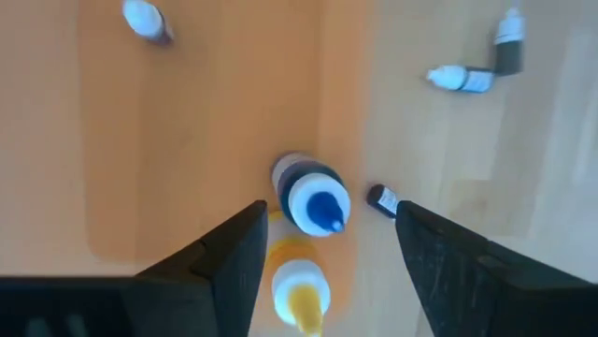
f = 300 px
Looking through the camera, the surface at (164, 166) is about 8.4 in away.
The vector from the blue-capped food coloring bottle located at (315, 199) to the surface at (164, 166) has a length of 5.2 in.
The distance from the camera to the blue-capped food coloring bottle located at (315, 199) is 5.2 in.
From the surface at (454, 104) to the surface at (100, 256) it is 11.5 in.
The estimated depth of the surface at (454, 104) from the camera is 9.6 in.
